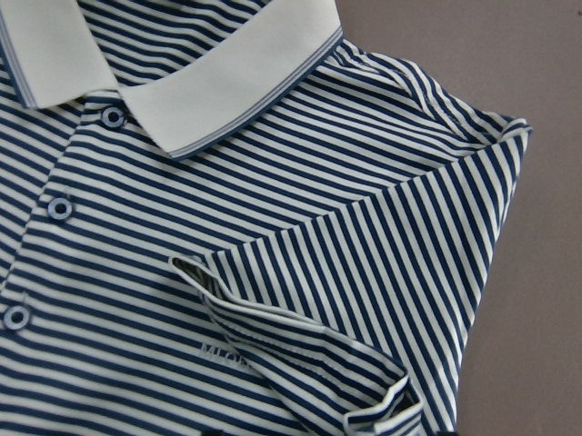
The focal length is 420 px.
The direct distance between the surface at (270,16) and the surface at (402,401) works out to 7.6 inches.
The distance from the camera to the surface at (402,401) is 7.1 inches.
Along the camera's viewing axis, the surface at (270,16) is 8.4 inches out.
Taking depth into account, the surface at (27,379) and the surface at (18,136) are 4.3 inches apart.
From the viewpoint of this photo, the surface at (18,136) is 7.8 inches away.
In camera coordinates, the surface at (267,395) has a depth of 7.2 inches.
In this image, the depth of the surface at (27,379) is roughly 6.9 inches.
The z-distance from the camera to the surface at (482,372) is 7.8 inches.
